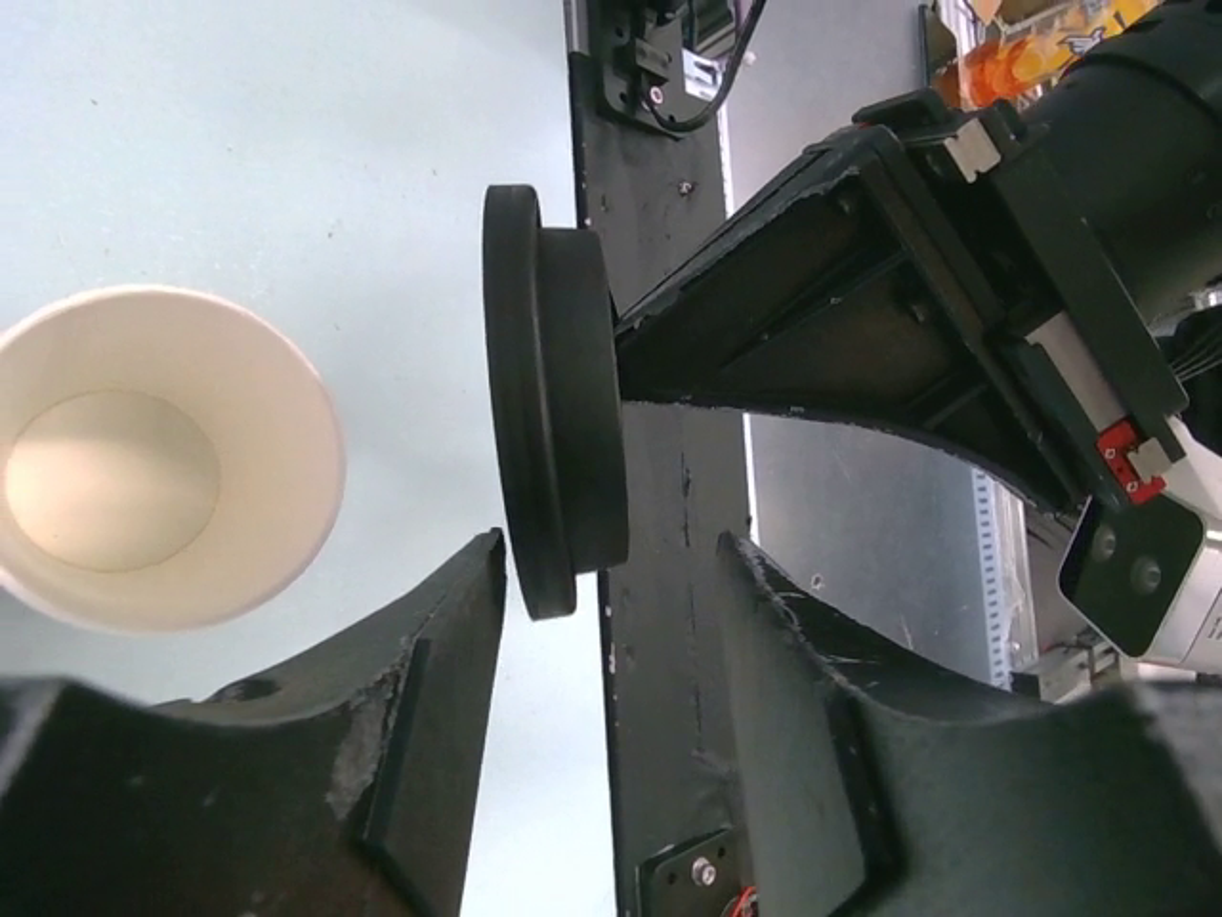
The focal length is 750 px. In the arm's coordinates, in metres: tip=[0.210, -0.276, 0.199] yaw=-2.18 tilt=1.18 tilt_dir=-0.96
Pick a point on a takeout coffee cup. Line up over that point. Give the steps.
Takeout coffee cup: pixel (163, 459)
Going straight down, the gripper lands at: (608, 552)
Offset right in the image: about -0.054 m
Offset up in the image: about 0.038 m
Image right, in the arm's axes = (cos(yaw), sin(yaw)) = (cos(-2.18), sin(-2.18)) = (-0.572, -0.820)
Image up, in the arm's axes = (-sin(yaw), cos(yaw)) = (0.820, -0.572)
Move = offset right * image right + offset up * image up = -0.054 * (-0.572, -0.820) + 0.038 * (0.820, -0.572) = (0.062, 0.023) m
New position = tip + move = (0.210, -0.276) + (0.062, 0.023) = (0.272, -0.253) m
Length of the move = sqrt(0.062^2 + 0.023^2) = 0.066 m
Lined up already (within 0.02 m)? 0.066 >= 0.02, so no
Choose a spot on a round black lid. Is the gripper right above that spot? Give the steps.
Round black lid: pixel (552, 400)
Going straight down, the gripper lands at: (608, 552)
Offset right in the image: about -0.023 m
Offset up in the image: about 0.026 m
Image right, in the arm's axes = (cos(yaw), sin(yaw)) = (cos(-2.18), sin(-2.18)) = (-0.572, -0.820)
Image up, in the arm's axes = (-sin(yaw), cos(yaw)) = (0.820, -0.572)
Move = offset right * image right + offset up * image up = -0.023 * (-0.572, -0.820) + 0.026 * (0.820, -0.572) = (0.034, 0.004) m
New position = tip + move = (0.210, -0.276) + (0.034, 0.004) = (0.244, -0.272) m
Length of the move = sqrt(0.034^2 + 0.004^2) = 0.034 m
Lined up (within 0.02 m)? 0.034 >= 0.02, so no
